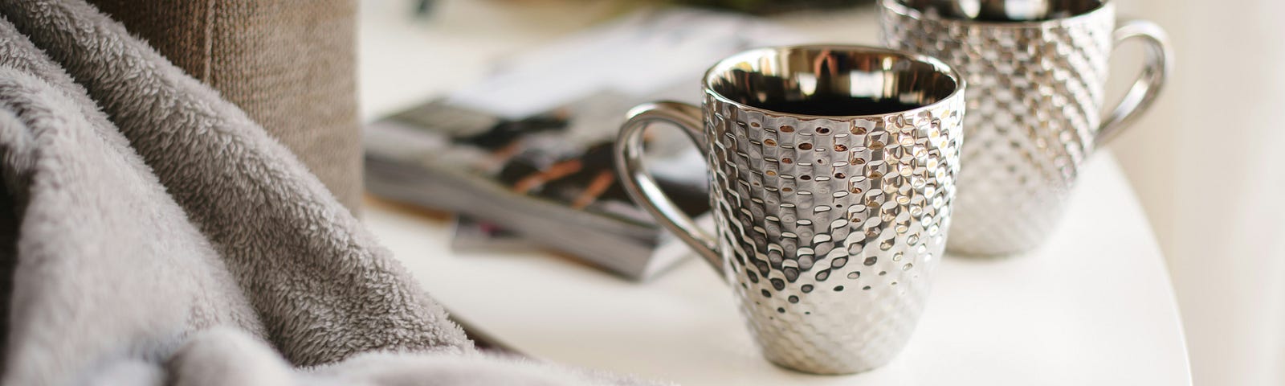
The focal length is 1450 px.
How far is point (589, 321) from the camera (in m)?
0.561
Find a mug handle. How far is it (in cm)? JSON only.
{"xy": [649, 186], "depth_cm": 53.5}
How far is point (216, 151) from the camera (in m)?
0.466
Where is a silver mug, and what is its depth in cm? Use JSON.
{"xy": [819, 192], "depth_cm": 45.9}
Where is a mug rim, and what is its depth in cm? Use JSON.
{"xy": [837, 47], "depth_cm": 51.8}
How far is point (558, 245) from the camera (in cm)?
61.3
